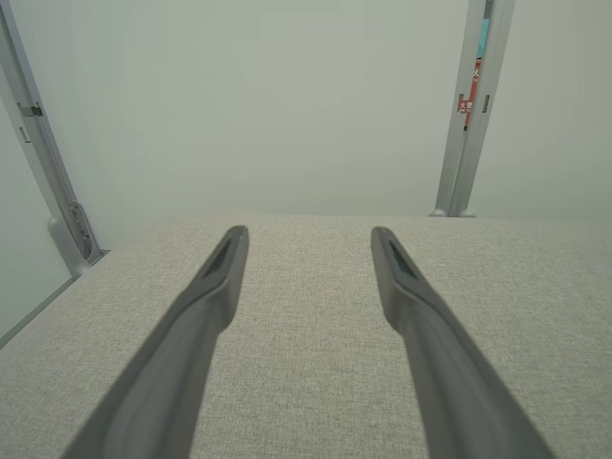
The range from the camera to the spot at (64, 320) is 12.0 inches.
The range from the camera to the spot at (327, 281) is 12.6 inches.
The spot at (185, 307) has a depth from the camera of 2.9 inches.
From the camera's viewpoint, the closer of the spot at (136, 435) and the spot at (289, 412) is the spot at (136, 435).
